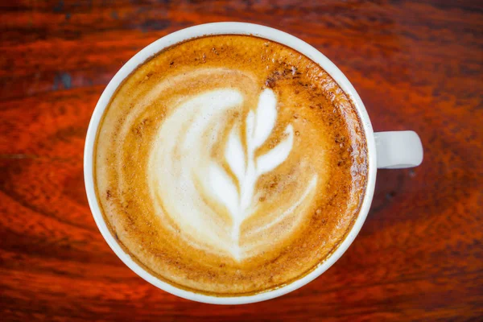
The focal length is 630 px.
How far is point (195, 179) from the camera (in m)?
0.219
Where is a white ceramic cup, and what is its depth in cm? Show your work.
Location: (376, 150)
Endpoints: (84, 155), (422, 146)
Apparent span = sqrt((422 - 84)**2 + (155 - 146)**2) = 338 px
Real span ~ 11.6 cm
Distance from the camera = focal length * real span / apparent span = 630 * 11.6 / 338 = 21.6 cm
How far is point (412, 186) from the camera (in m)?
0.254
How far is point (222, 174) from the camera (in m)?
0.221
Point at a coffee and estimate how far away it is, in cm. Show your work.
Location: (229, 166)
Endpoints: (94, 166), (365, 166)
Apparent span = 365 - 94 = 271 px
Real span ~ 9.5 cm
Distance from the camera = focal length * real span / apparent span = 630 * 9.5 / 271 = 22.1 cm
